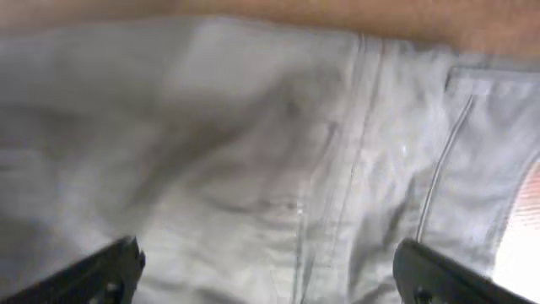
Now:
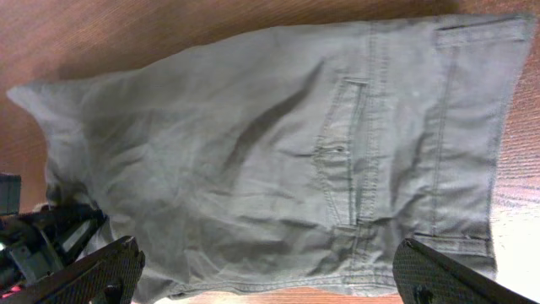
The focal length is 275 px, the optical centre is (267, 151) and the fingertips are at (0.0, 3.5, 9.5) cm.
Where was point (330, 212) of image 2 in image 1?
[266, 291]
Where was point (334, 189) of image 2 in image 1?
[275, 262]
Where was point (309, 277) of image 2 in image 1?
out of view
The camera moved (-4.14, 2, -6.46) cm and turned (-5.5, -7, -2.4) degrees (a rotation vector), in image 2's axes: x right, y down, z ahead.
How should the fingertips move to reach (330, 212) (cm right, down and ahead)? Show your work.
Same point in image 1: (266, 291)
Lens distortion: small
Corrected for the turn = (266, 291) rotated by (5.5, 7, 2.4) degrees = (294, 260)
Shift in y = 260 - 212 = 48 px
Pixels from centre = 260 - 151 = 109 px
Depth = (focal length × move down - pixels from centre × move ahead) / shift = (275 × 2 - 109 × (-6.46)) / 48 = (550 - (-704.14)) / 48 = 1254.14 / 48 = 26.1 cm
Right of the camera = (x - centre x) × depth / focal length = (330 - 267) × 26.1 / 275 = 6.0 cm
Down from the camera = (y - centre y) × depth / focal length = (212 - 151) × 26.1 / 275 = 5.8 cm
From the fingertips = (right, down, depth) - fingertips = (6.0, 5.8, 26.1) - (0.0, 3.5, 9.5) = (6.0, 2.3, 16.6) cm
If I closed now, would that point be between the fingertips? no
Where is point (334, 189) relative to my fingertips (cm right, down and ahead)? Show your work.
Same point in image 1: (275, 262)
Lens distortion: small
Corrected for the turn = (275, 262) rotated by (5.5, 7, 2.4) degrees = (304, 234)
Shift in y = 234 - 189 = 45 px
Pixels from centre = 234 - 151 = 83 px
Depth = (focal length × move down - pixels from centre × move ahead) / shift = (275 × 2 - 83 × (-6.46)) / 45 = (550 - (-536.18)) / 45 = 1086.18 / 45 = 24.1 cm
Right of the camera = (x - centre x) × depth / focal length = (334 - 267) × 24.1 / 275 = 5.9 cm
Down from the camera = (y - centre y) × depth / focal length = (189 - 151) × 24.1 / 275 = 3.3 cm
From the fingertips = (right, down, depth) - fingertips = (5.9, 3.3, 24.1) - (0.0, 3.5, 9.5) = (5.9, -0.2, 14.6) cm
If I closed now, would that point be between the fingertips? no
